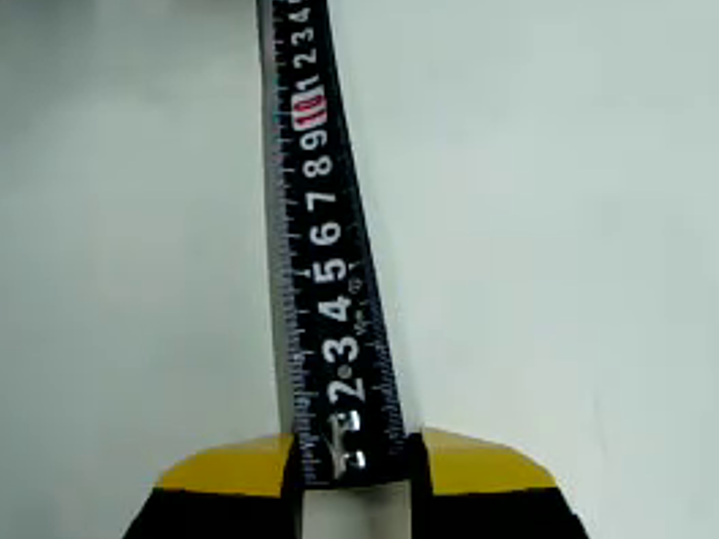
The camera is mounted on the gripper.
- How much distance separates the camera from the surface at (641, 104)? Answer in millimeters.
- 168 millimeters
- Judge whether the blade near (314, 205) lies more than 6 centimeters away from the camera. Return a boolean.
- true
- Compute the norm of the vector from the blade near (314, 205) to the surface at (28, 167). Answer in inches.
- 3.8 inches
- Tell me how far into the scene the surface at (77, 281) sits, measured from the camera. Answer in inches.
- 5.9 inches
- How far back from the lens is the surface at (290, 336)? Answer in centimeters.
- 13.4 centimeters
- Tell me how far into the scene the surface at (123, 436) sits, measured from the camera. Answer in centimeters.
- 13.3 centimeters
